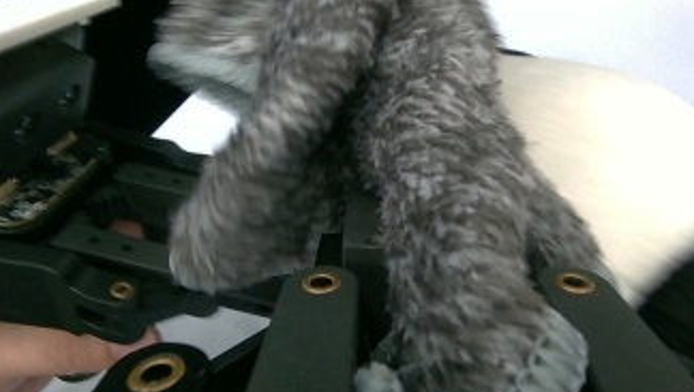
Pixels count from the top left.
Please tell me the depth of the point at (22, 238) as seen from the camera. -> 14.4 cm
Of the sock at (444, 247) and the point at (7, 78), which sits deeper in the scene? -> the point at (7, 78)
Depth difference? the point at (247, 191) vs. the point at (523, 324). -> 4.2 cm
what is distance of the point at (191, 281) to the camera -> 13.4 cm
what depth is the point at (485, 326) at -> 6.1 cm
